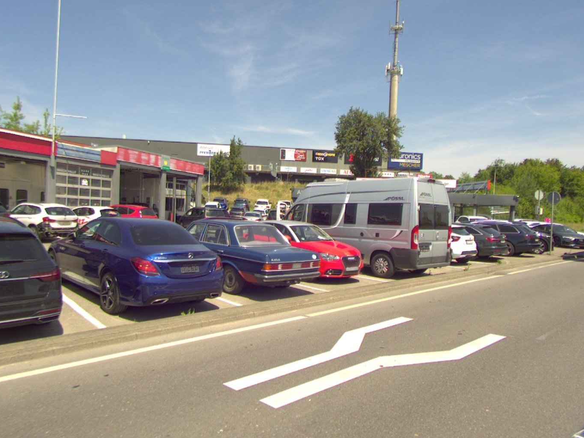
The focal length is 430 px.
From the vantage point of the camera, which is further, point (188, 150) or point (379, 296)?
point (188, 150)

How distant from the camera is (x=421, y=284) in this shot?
10522 millimetres

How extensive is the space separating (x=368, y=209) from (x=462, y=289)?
3345 mm

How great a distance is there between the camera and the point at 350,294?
8508 mm

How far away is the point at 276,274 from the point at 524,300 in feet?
16.1

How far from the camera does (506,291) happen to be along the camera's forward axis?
9.89m

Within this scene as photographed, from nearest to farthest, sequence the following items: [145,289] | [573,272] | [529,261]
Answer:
[145,289], [573,272], [529,261]

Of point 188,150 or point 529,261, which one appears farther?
point 188,150

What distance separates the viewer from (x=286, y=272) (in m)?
8.22

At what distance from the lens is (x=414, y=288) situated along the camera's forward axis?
9966 millimetres

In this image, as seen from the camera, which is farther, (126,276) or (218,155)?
(218,155)

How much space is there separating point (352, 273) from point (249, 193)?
189 ft

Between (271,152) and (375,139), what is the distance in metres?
24.2

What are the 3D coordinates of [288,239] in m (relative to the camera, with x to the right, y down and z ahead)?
(-0.11, 0.43, 9.49)

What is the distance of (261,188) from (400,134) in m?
22.6

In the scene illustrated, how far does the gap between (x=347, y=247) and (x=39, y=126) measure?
39.6m

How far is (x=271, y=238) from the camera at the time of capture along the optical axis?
9794 mm

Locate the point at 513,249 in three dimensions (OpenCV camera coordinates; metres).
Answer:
(9.53, 1.28, 19.70)

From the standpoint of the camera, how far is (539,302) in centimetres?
863

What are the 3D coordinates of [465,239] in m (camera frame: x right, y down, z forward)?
(6.09, 0.69, 15.90)

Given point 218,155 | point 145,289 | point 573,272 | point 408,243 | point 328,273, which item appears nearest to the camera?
point 145,289

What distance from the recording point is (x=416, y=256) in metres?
11.3

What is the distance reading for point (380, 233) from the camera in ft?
39.1
